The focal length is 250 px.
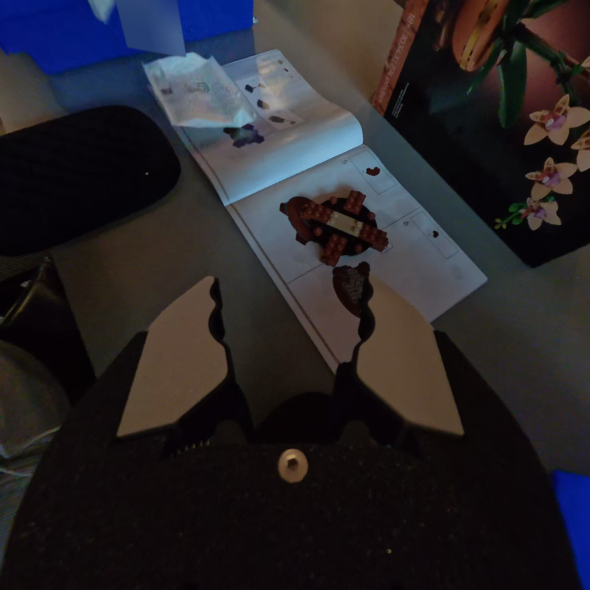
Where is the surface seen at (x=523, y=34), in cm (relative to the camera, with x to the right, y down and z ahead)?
(16.0, -18.2, 17.3)

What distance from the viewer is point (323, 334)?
20.8 cm

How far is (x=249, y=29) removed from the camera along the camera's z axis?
342mm

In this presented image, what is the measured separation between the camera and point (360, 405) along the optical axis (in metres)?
0.07

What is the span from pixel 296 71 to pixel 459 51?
0.636 feet

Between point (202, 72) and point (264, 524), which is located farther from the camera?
point (202, 72)

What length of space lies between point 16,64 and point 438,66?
1.523 feet

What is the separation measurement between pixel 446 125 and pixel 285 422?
30.9 cm

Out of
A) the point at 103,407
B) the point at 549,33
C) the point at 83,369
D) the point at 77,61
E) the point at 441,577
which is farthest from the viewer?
the point at 77,61

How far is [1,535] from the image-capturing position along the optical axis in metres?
0.15

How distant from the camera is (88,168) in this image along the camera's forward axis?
22.6cm

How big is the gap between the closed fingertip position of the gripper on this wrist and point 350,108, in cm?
27.9

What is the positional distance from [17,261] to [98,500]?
0.37 metres

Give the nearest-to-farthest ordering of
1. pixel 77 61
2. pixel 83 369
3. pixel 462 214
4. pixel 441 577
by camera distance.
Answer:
1. pixel 441 577
2. pixel 83 369
3. pixel 462 214
4. pixel 77 61

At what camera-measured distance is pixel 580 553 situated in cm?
13.5

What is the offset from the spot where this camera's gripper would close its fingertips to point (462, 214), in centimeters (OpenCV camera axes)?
(17.7, -7.4, 11.6)

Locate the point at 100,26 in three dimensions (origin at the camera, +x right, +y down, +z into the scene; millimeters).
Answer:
(-211, -291, 269)

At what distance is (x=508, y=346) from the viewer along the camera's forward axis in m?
0.21

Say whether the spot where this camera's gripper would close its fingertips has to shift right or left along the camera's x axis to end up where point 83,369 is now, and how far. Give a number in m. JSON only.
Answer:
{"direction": "left", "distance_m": 0.195}

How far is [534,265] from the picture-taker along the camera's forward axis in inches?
9.33

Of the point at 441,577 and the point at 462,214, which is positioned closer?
the point at 441,577

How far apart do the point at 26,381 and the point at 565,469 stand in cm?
42.2

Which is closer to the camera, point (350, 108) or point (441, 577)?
point (441, 577)

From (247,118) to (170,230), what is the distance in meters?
0.16

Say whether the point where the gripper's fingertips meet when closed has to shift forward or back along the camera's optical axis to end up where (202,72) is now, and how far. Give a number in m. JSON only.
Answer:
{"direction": "forward", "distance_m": 0.134}

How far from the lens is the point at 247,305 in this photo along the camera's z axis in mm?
212

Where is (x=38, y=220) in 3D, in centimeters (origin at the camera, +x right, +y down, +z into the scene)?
(-21.4, -6.2, 20.6)
